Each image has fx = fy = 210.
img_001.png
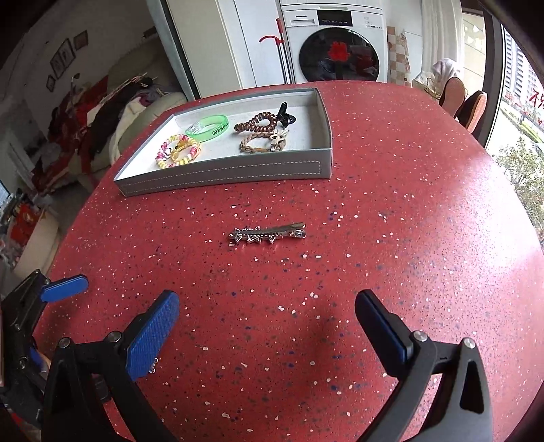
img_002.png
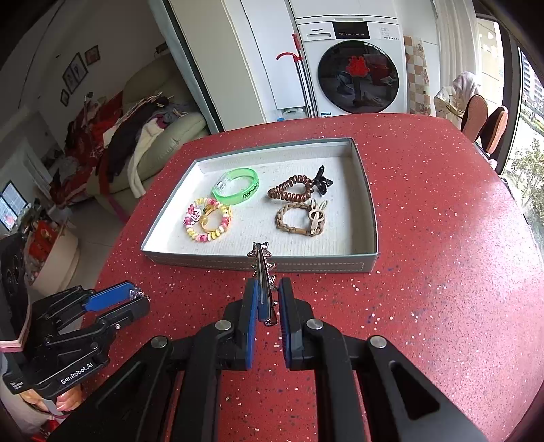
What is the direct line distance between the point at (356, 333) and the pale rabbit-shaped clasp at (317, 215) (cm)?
13.5

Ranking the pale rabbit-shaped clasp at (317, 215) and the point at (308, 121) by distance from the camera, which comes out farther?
point at (308, 121)

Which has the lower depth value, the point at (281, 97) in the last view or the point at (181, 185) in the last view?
point at (181, 185) in the last view

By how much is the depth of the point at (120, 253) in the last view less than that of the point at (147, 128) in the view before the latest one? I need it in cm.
13.5

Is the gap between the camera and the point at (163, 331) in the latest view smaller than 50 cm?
Yes

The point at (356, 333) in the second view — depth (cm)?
15.9

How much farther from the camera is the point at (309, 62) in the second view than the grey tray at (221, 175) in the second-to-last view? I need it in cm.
67.3

